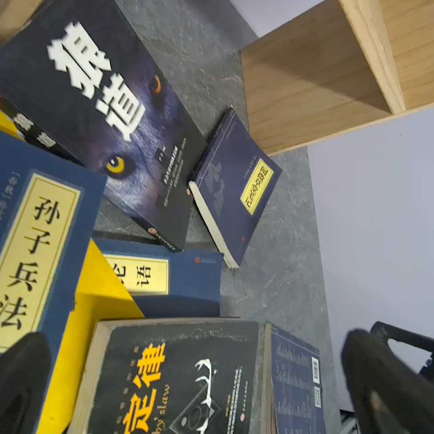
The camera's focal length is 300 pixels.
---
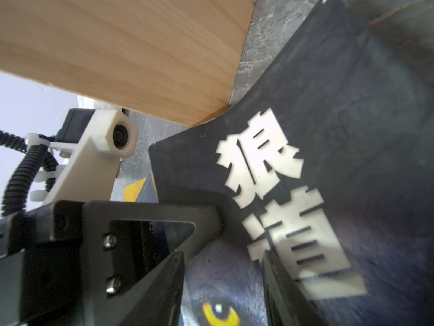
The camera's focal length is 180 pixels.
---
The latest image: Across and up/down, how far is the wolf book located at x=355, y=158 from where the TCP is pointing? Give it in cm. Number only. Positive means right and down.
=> [6.4, -4.8]
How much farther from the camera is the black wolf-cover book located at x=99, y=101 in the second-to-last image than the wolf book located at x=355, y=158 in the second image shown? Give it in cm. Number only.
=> 16.8
